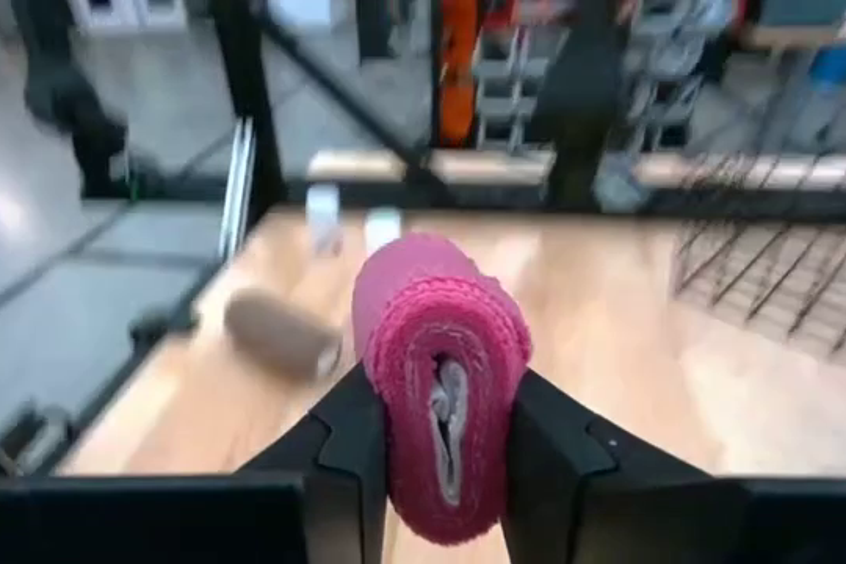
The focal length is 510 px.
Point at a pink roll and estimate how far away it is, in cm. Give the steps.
Location: (441, 336)
Edge pixels: (383, 400), (525, 367)
Apparent size = √((525 − 383)² + (400 − 367)²) = 146 px
Actual size ≈ 2.5 cm
Depth = focal length × actual size ÷ apparent size = 510 × 2.5 ÷ 146 = 8.7 cm
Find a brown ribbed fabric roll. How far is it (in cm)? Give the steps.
Location: (278, 334)
Edge pixels: (267, 363), (295, 307)
Apparent size = √((295 − 267)² + (363 − 307)²) = 63 px
Actual size ≈ 4.9 cm
Depth = focal length × actual size ÷ apparent size = 510 × 4.9 ÷ 63 = 39.7 cm
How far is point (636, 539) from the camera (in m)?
0.049
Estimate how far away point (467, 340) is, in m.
0.083
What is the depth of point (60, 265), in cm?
218.1
